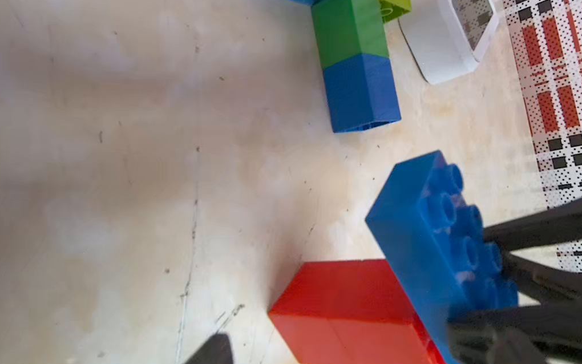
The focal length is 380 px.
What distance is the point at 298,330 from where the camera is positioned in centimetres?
17.9

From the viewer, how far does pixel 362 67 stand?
0.700ft

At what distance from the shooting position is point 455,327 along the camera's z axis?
0.115 meters

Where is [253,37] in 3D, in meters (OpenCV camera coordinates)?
(-0.018, -0.071, 0.201)

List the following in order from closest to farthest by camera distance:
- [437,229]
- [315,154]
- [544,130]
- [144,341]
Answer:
[437,229] → [144,341] → [315,154] → [544,130]

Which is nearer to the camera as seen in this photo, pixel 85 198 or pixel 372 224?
pixel 372 224

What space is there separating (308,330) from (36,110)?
12.6 centimetres

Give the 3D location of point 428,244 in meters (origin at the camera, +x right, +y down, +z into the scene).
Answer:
(0.040, 0.017, 0.108)

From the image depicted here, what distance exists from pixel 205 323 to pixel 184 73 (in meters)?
0.097

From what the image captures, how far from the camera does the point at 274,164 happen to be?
20.1 cm

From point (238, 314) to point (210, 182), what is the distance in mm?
54

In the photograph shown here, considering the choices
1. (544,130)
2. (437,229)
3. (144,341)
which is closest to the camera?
(437,229)

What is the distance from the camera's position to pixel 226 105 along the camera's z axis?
186mm

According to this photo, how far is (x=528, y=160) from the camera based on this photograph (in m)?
0.548

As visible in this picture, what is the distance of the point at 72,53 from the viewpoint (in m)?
0.146

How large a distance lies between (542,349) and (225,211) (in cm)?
12.9

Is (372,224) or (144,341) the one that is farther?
(144,341)

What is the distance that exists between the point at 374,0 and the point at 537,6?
0.549m

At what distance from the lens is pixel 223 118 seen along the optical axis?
0.184 m

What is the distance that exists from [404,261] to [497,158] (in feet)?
1.312

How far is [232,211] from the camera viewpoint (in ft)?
0.597

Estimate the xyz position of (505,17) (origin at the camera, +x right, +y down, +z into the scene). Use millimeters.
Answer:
(374, -268, 591)
